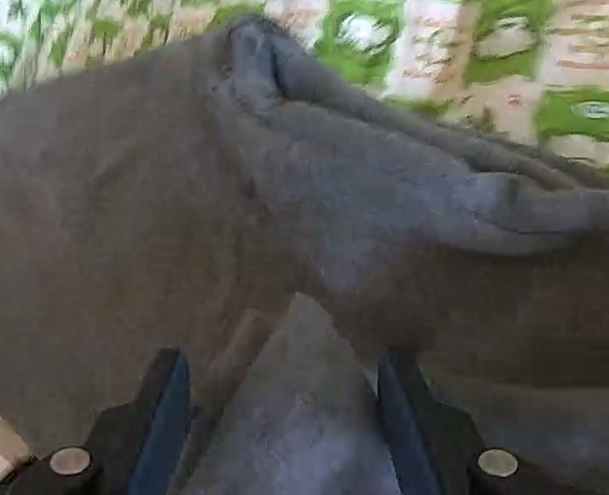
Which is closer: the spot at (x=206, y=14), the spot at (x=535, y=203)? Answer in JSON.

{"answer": "spot at (x=535, y=203)"}

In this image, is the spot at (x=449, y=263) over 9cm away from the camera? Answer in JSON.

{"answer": true}

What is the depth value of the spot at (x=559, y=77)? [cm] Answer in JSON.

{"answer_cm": 16}

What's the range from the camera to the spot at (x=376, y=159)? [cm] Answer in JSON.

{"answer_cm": 16}

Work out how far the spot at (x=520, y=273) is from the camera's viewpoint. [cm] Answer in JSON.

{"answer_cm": 14}

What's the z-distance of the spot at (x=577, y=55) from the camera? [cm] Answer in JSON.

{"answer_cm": 15}

